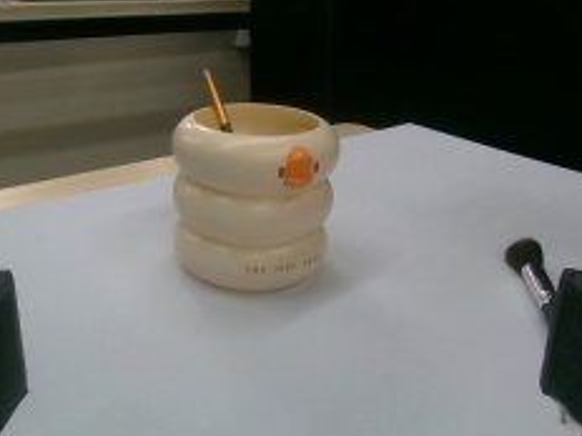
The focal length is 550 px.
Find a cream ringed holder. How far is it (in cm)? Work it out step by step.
Location: (252, 194)
Opposite edges: (174, 196), (332, 196)
Apparent size = 332 - 174 = 158 px
True size ≈ 9.6 cm
Depth = focal length * true size / apparent size = 550 * 9.6 / 158 = 33.4 cm
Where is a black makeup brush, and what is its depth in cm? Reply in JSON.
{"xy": [530, 274], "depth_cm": 35.6}
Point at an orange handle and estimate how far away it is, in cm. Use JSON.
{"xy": [214, 101], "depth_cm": 35.3}
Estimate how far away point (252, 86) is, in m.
1.491
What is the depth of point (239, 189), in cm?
30.5
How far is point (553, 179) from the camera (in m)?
0.539
